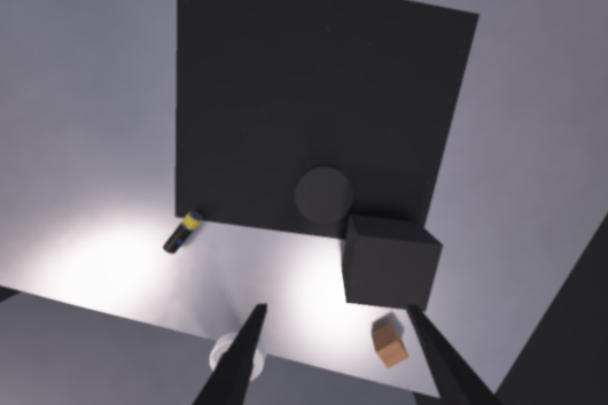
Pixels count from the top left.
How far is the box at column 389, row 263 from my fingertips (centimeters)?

21 cm

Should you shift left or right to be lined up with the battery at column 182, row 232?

left

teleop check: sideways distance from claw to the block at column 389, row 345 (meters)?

0.10 m right

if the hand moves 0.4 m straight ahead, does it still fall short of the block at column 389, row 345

no

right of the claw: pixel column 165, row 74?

no

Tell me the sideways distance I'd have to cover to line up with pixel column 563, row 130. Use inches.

13 in right

